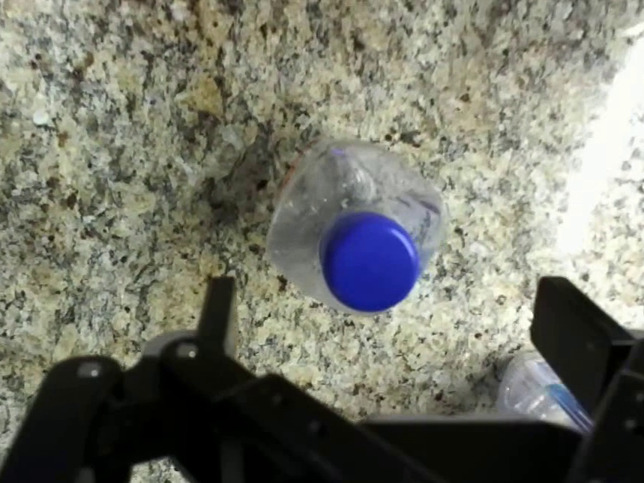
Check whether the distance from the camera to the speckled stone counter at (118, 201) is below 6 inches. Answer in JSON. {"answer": false}
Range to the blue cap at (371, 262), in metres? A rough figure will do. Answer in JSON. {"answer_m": 0.17}
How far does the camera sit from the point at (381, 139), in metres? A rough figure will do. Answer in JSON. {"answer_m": 0.34}
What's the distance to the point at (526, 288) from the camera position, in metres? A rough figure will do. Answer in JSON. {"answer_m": 0.37}
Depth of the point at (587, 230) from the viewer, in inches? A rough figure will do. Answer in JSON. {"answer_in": 14}
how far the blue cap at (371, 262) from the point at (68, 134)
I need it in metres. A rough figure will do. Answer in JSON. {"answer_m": 0.25}
